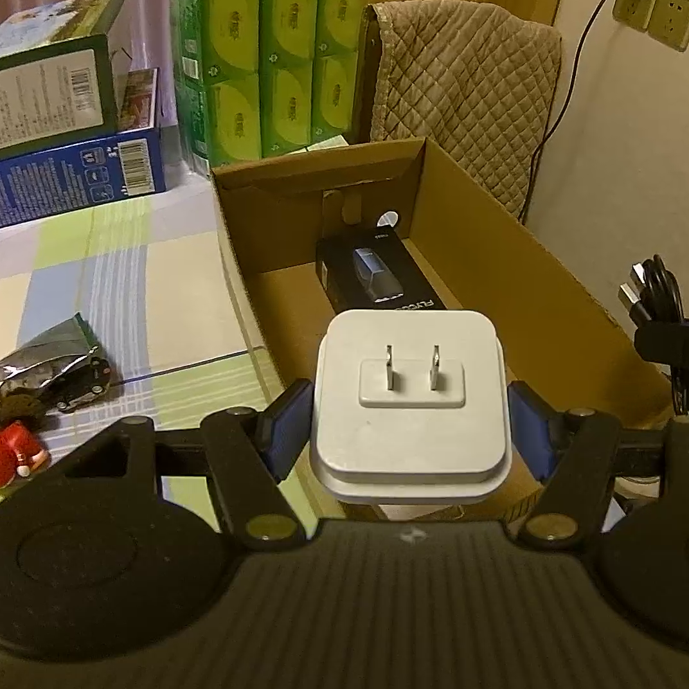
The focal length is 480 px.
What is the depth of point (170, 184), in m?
0.557
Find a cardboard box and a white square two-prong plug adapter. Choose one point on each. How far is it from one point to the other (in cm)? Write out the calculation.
Cardboard box: pixel (216, 0), depth ≈ 43.2 cm
White square two-prong plug adapter: pixel (412, 424), depth ≈ 12.7 cm
Offset in the image plane ≈ 40.2 cm
Depth offset = 43.2 - 12.7 = 30.5 cm
Distance = sqrt(offset in the image plane^2 + depth offset^2) = sqrt(40.2^2 + 30.5^2) = 50.5 cm
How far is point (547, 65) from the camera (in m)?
0.857
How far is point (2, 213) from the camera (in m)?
0.432
